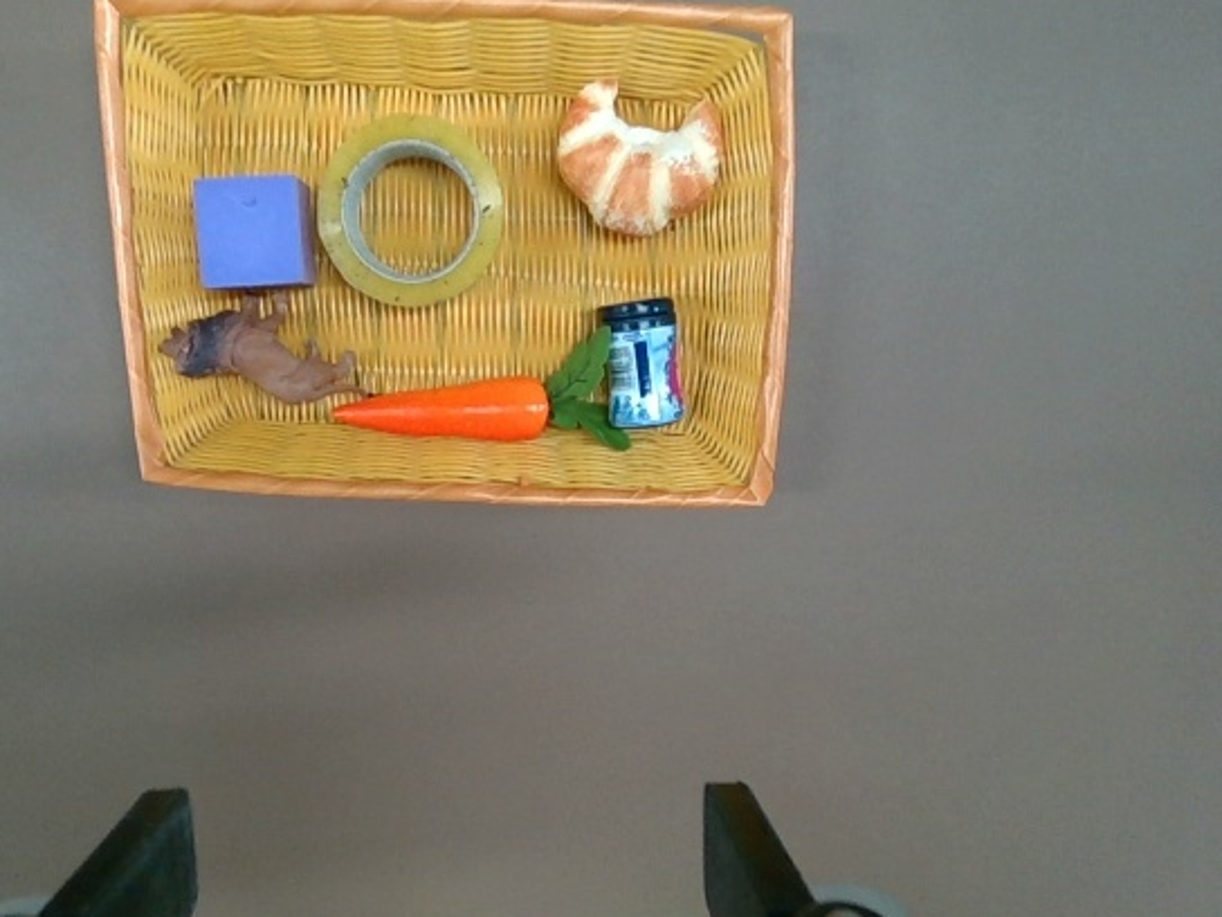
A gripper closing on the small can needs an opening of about 42 millimeters.
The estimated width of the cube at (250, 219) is 65 millimeters.
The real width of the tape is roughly 108 millimeters.
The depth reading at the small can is 541 millimeters.
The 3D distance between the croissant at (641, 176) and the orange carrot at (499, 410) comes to 165 millimeters.
